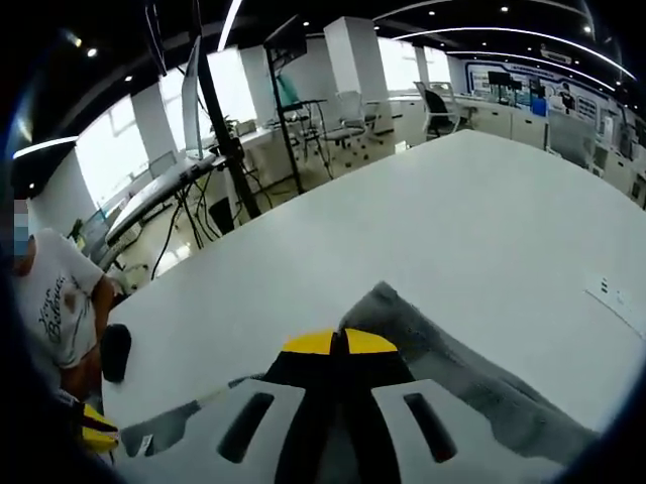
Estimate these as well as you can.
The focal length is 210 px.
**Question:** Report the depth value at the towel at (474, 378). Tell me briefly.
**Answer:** Roughly 9.6cm.

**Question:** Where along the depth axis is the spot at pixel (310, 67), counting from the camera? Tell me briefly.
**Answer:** 336.9cm, roughly.

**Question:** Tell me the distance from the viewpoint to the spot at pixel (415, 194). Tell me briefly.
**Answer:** Maybe 31.0cm.

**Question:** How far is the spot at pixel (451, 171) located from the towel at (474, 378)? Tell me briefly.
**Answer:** Best guess: 36.4cm.

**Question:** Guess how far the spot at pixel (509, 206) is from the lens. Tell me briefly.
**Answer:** It's 23.7cm away.

